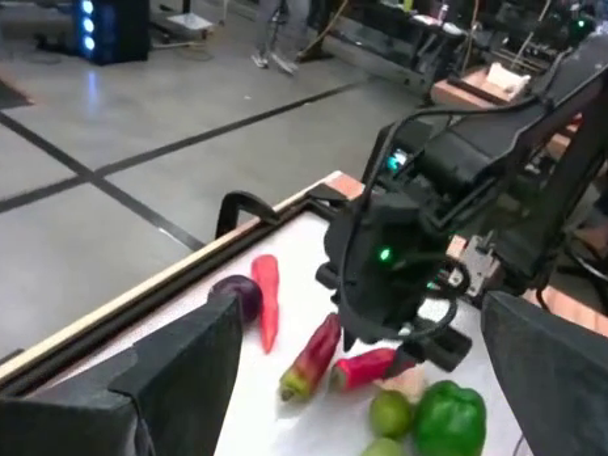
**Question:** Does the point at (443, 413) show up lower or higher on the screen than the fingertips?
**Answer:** lower

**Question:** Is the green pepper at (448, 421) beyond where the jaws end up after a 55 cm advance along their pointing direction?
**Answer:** no

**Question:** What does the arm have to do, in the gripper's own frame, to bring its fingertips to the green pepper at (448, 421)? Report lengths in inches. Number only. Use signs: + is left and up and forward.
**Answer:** (-4.5, -10.2, 9.5)

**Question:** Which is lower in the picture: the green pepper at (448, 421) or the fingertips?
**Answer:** the green pepper at (448, 421)

